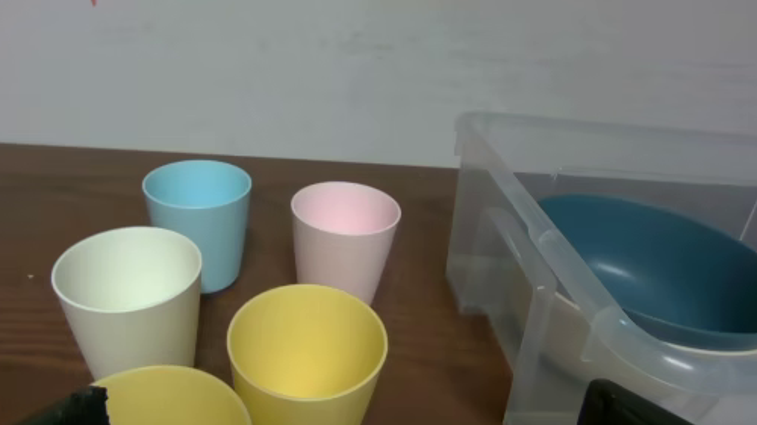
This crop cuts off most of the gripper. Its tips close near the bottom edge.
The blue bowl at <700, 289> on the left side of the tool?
no

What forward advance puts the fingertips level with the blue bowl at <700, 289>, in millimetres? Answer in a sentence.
The fingertips would draw even with the blue bowl at <700, 289> after a forward move of 226 millimetres.

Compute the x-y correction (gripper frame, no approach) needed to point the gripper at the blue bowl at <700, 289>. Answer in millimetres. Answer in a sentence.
Aligning the claw with the blue bowl at <700, 289> in gripper coordinates takes 262 millimetres to the right and 116 millimetres down.

